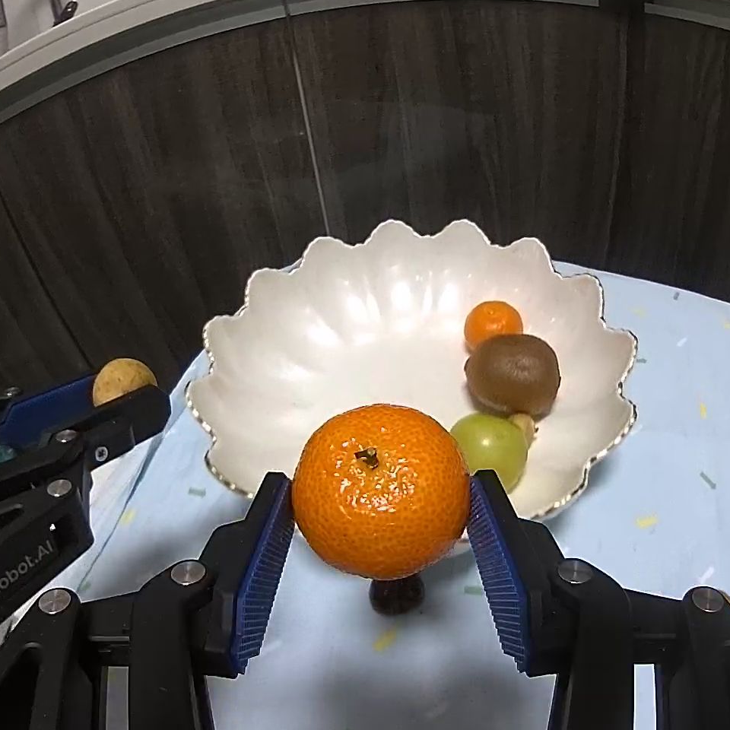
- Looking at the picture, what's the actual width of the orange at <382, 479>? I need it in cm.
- roughly 4.3 cm
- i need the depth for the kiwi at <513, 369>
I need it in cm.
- Roughly 28.1 cm.
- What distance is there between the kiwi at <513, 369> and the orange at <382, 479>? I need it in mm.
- Close to 198 mm.
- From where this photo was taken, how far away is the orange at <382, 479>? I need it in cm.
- Close to 10.1 cm.
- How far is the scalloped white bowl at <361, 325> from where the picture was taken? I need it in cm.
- Looks like 38.8 cm.
